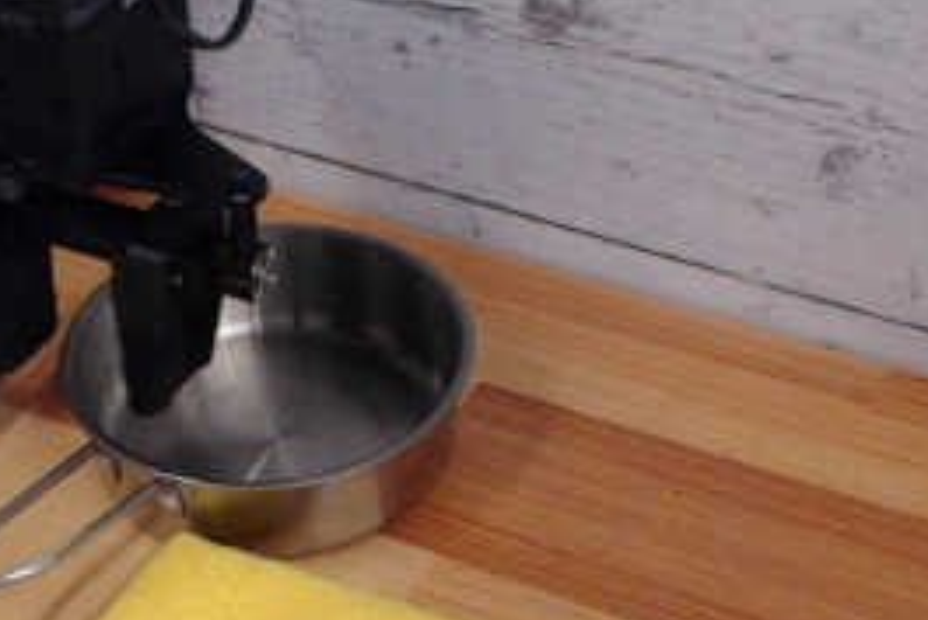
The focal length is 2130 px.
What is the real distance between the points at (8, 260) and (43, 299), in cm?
2.2
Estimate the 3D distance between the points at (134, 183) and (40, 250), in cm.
6.7
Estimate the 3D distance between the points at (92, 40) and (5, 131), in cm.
3.3
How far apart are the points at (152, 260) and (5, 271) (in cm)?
5.9
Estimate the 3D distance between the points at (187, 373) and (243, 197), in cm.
6.6
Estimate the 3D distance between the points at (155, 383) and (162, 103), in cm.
6.5
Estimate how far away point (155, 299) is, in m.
0.483
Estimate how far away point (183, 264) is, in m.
0.482
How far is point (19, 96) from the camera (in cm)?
46.6
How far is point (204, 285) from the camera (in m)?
0.487
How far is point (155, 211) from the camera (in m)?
0.479
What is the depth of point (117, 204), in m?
0.494
